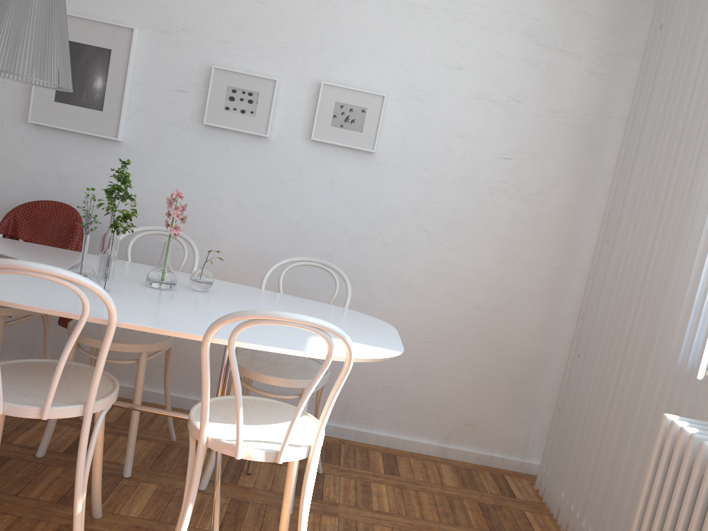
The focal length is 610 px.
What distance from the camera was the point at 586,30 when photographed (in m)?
2.90

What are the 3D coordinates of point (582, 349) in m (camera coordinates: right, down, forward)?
(1.03, 0.33, 2.76)

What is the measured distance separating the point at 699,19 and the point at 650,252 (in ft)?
2.97

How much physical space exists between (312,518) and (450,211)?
1543 millimetres

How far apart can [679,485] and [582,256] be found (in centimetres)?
155

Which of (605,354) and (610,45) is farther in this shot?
(610,45)

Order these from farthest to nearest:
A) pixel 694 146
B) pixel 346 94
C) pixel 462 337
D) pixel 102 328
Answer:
1. pixel 462 337
2. pixel 346 94
3. pixel 102 328
4. pixel 694 146

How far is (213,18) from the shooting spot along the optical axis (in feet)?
9.42

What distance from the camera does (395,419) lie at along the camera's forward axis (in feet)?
10.3

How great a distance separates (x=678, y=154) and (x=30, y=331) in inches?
119

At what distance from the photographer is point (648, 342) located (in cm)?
223

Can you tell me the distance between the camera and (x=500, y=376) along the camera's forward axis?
312 centimetres

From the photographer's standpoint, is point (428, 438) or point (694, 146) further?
point (428, 438)

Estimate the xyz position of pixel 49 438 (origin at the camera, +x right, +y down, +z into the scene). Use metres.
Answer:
(-1.18, 0.63, 2.38)

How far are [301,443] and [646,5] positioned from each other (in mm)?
2588

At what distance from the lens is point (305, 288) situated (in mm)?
3049

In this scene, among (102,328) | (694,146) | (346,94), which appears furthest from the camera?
(346,94)

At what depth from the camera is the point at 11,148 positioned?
9.65ft

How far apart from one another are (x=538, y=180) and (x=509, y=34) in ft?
2.31

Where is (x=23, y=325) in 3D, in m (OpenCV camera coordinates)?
(-1.65, 0.25, 3.06)

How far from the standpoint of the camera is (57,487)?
219 centimetres

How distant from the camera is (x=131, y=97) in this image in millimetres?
2915

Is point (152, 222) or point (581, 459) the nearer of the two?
point (581, 459)
